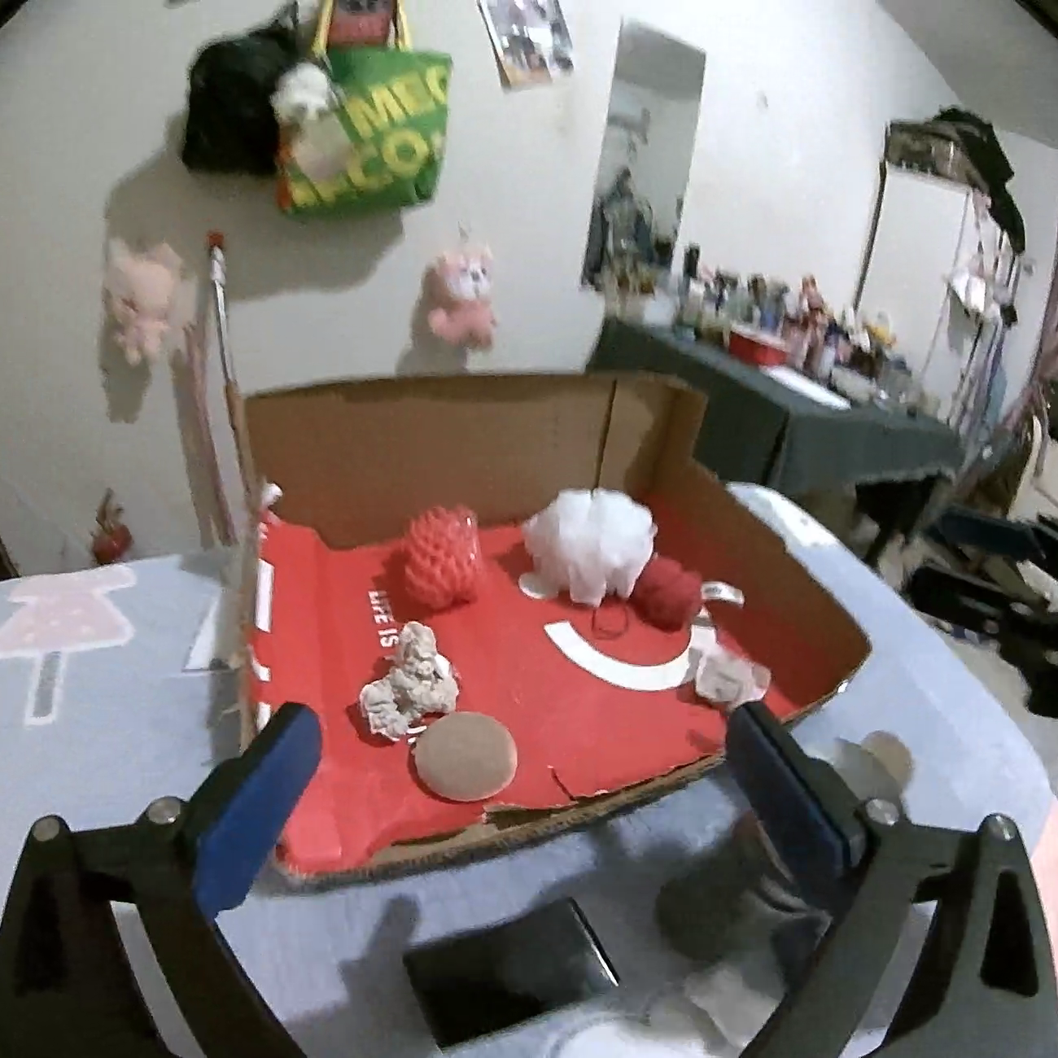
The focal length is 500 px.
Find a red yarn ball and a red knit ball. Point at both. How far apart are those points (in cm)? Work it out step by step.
Red yarn ball: at (666, 595), depth: about 34.9 cm
Red knit ball: at (439, 566), depth: about 31.6 cm
Difference in the image plane: about 15.9 cm
Depth difference = 34.9 - 31.6 = 3.3 cm
Total distance = sqrt(difference in the image plane^2 + depth difference^2) = sqrt(15.9^2 + 3.3^2) = 16.2 cm
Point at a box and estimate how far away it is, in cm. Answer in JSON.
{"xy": [455, 456], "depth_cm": 37.4}
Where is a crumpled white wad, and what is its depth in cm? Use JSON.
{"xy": [728, 675], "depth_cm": 30.3}
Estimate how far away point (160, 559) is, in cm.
34.6
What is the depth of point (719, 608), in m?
0.376
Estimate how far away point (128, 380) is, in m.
0.850
